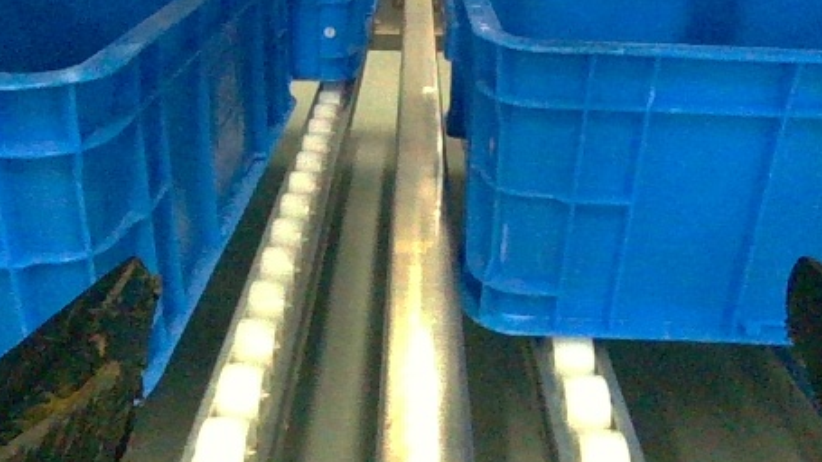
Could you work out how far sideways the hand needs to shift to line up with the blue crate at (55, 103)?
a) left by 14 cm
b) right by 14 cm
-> a) left by 14 cm
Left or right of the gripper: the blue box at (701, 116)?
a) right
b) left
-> a) right
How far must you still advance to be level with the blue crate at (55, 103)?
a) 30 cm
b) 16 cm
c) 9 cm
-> b) 16 cm
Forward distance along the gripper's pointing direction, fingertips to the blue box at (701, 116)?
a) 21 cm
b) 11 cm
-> a) 21 cm
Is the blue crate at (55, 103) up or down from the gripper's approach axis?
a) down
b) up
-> a) down
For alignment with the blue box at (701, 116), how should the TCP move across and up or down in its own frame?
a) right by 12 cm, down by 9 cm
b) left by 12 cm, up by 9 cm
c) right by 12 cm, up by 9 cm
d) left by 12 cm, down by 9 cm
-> a) right by 12 cm, down by 9 cm
